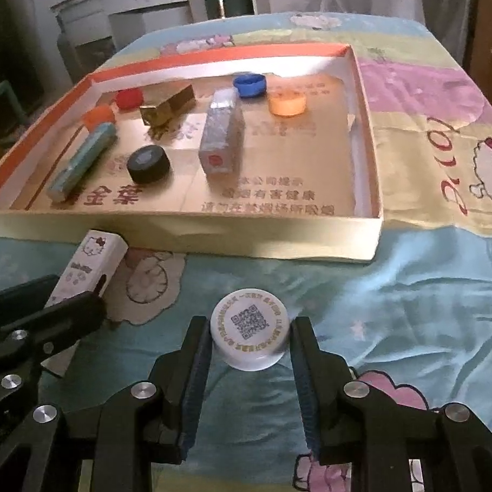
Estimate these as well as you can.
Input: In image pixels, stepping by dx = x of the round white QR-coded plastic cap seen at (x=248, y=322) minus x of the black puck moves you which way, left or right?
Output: right
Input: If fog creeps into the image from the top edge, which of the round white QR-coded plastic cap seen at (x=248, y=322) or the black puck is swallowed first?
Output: the black puck
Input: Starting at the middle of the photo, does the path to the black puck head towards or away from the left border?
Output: towards
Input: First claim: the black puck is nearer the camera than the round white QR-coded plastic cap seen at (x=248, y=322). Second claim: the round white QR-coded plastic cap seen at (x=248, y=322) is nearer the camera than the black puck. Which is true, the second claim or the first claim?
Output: the second claim
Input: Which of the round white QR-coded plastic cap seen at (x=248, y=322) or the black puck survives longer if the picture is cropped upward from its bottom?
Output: the black puck
